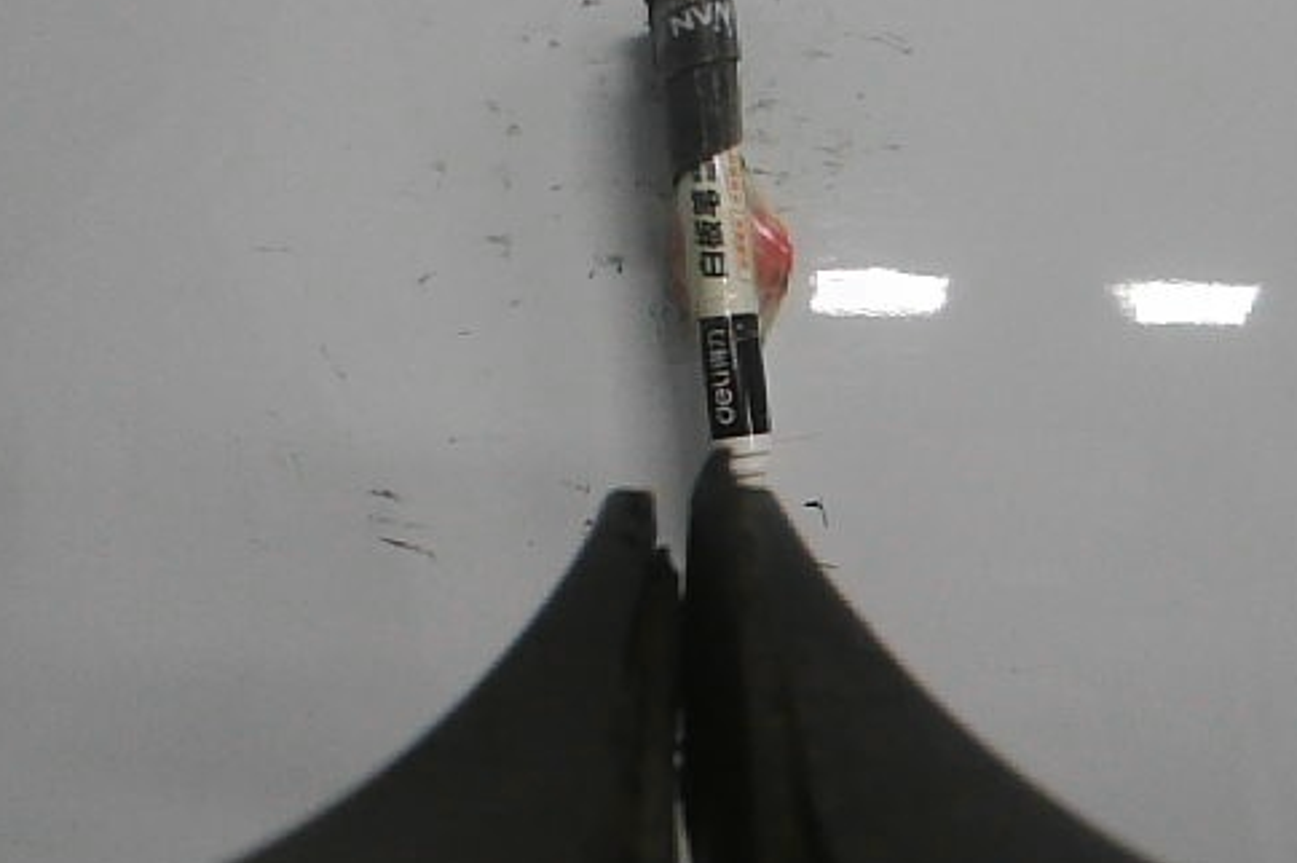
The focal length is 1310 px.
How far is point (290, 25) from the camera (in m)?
0.334
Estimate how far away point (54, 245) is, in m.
0.329
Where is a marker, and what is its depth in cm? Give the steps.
Pixel: (690, 14)
Edges: (681, 237), (750, 227)
Size in pixels = √((750 - 681)² + (237 - 227)²) = 70 px
Actual size ≈ 1.6 cm
Distance = focal length × actual size / size in pixels = 1310 × 1.6 / 70 = 29.9 cm
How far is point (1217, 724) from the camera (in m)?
0.313
